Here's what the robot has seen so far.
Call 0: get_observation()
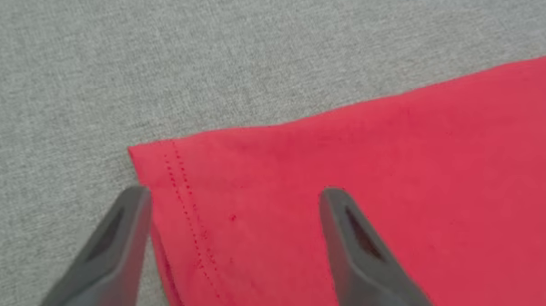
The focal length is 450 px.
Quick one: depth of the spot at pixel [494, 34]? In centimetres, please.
~22.8 cm
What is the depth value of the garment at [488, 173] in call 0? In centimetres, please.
~19.6 cm
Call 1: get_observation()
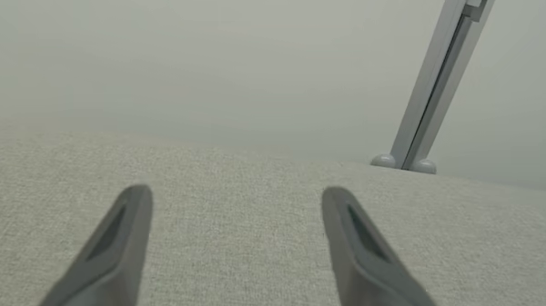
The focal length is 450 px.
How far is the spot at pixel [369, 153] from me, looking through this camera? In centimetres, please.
~74.1 cm
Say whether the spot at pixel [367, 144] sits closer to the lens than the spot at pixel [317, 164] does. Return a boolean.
False
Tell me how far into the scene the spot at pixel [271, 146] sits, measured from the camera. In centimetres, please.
~72.7 cm
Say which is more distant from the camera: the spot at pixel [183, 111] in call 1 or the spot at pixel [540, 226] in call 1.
The spot at pixel [183, 111] in call 1
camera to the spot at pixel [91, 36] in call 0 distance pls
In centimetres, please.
~19.4 cm
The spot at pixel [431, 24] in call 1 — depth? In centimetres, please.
~64.2 cm
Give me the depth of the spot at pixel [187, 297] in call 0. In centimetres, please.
~15.7 cm
